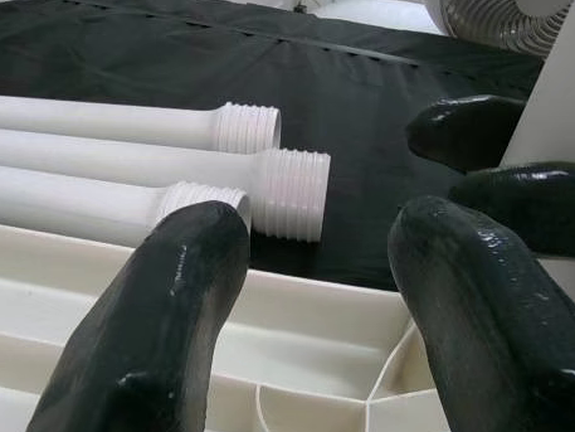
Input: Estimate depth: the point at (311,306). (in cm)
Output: Around 20.3 centimetres.
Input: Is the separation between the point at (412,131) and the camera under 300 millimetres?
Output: Yes
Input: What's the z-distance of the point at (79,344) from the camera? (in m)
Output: Approximately 0.062 metres.
